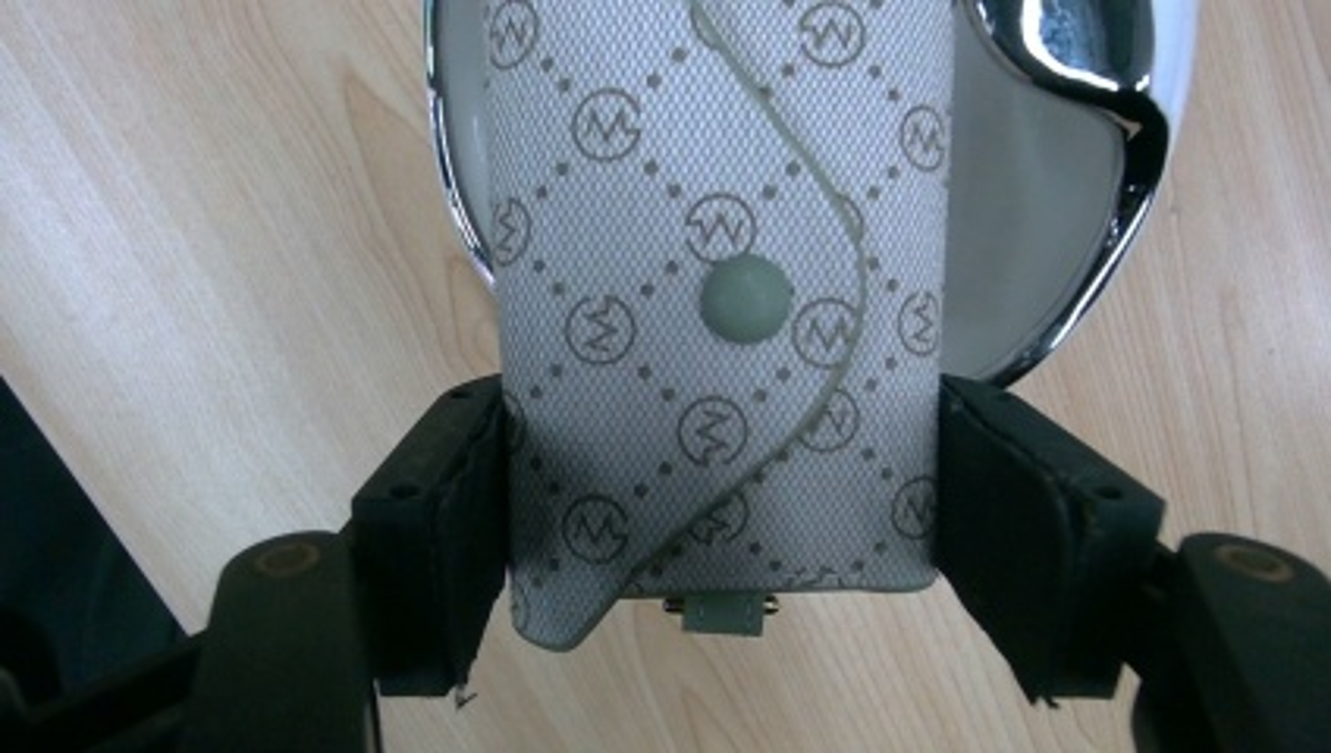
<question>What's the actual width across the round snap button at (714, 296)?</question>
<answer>~1.0 cm</answer>
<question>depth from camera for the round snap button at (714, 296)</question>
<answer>~8.0 cm</answer>
